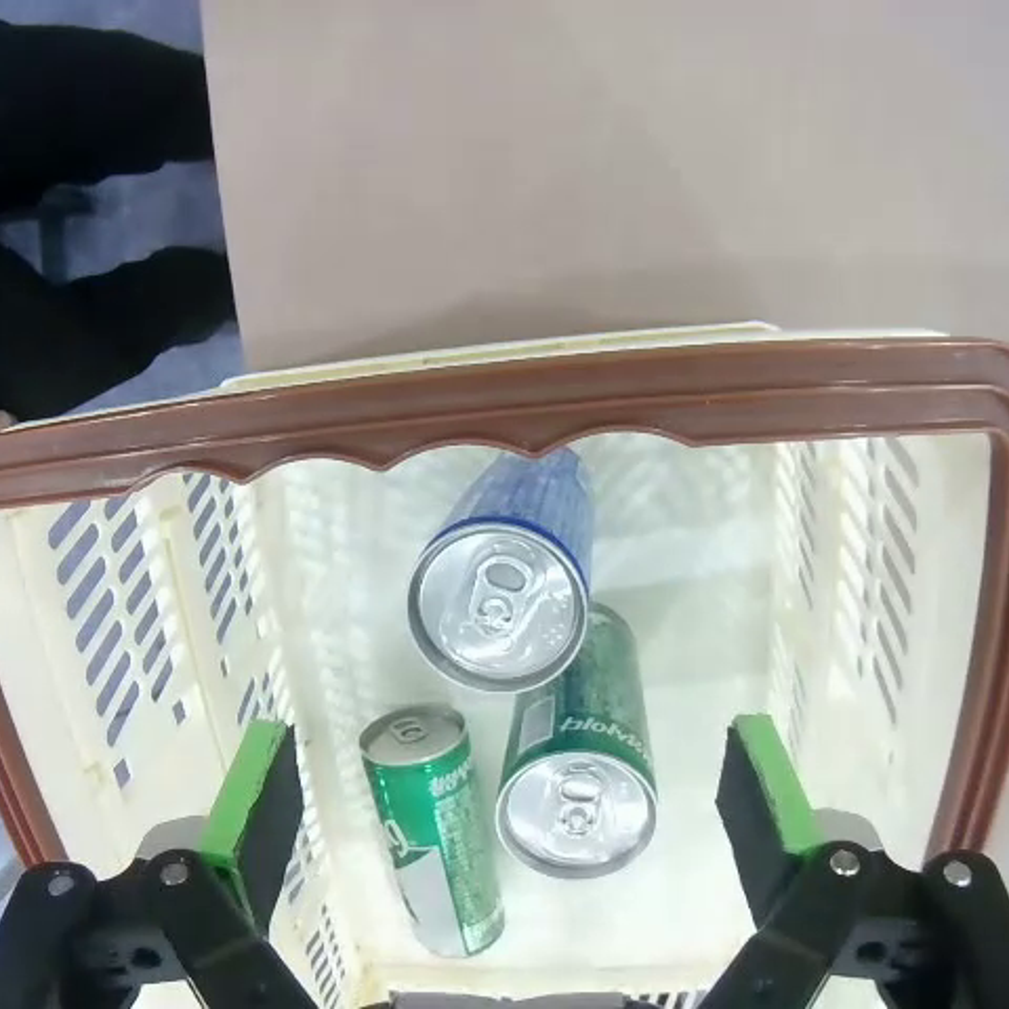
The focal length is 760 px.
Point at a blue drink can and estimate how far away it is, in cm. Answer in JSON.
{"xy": [499, 589], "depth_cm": 20.9}
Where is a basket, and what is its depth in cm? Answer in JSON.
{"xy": [158, 577], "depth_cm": 26.2}
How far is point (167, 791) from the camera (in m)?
0.248
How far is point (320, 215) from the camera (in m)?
0.316
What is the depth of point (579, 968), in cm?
40.6
